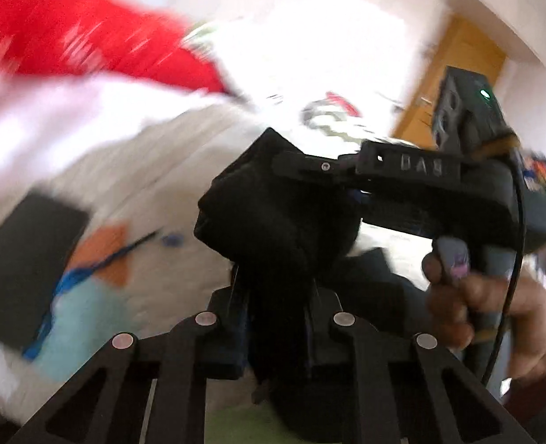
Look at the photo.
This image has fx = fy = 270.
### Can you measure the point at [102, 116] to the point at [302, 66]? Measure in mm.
1946mm.

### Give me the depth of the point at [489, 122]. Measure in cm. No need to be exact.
11cm.

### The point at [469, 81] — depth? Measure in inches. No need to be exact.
5in.

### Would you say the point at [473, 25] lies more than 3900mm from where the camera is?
No.

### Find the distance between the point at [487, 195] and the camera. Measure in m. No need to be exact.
0.09m.

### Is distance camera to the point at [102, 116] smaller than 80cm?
Yes.

